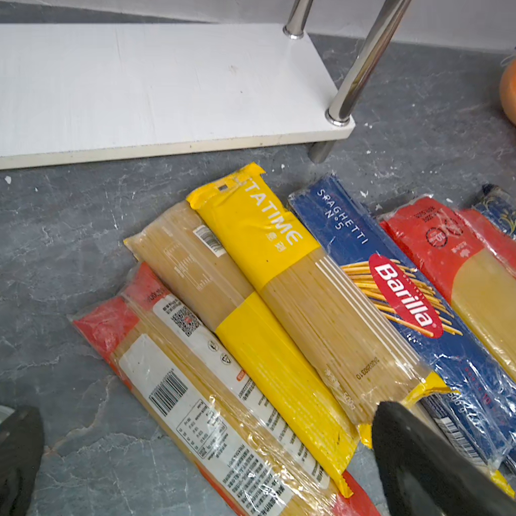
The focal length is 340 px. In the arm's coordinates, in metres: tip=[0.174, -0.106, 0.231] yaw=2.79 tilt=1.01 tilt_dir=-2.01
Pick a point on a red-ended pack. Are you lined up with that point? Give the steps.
Red-ended pack: pixel (201, 397)
Going straight down, the gripper lands at: (168, 448)
Error right in the picture ≈ 0.023 m
Error up in the picture ≈ 0.033 m
Picture right, in the arm's axes = (cos(yaw), sin(yaw)) = (cos(2.79), sin(2.79)) = (-0.939, 0.344)
Picture up, in the arm's axes = (-sin(yaw), cos(yaw)) = (-0.344, -0.939)
Move = error right * picture right + error up * picture up = 0.023 * (-0.939, 0.344) + 0.033 * (-0.344, -0.939) = (-0.033, -0.023) m
New position = tip + move = (0.174, -0.106) + (-0.033, -0.023) = (0.141, -0.129) m
Length of the move = sqrt((-0.033)^2 + (-0.023)^2) = 0.040 m
Lined up (within 0.02 m)? 0.040 >= 0.02, so no
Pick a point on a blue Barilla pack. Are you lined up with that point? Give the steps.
Blue Barilla pack: pixel (484, 416)
Going straight down, the gripper lands at: (168, 448)
Error right in the picture ≈ 0.250 m
Error up in the picture ≈ 0.019 m
Picture right, in the arm's axes = (cos(yaw), sin(yaw)) = (cos(2.79), sin(2.79)) = (-0.939, 0.344)
Picture up, in the arm's axes = (-sin(yaw), cos(yaw)) = (-0.344, -0.939)
Move = error right * picture right + error up * picture up = 0.250 * (-0.939, 0.344) + 0.019 * (-0.344, -0.939) = (-0.241, 0.068) m
New position = tip + move = (0.174, -0.106) + (-0.241, 0.068) = (-0.067, -0.038) m
Length of the move = sqrt((-0.241)^2 + 0.068^2) = 0.250 m
Lined up (within 0.02 m)? 0.250 >= 0.02, so no
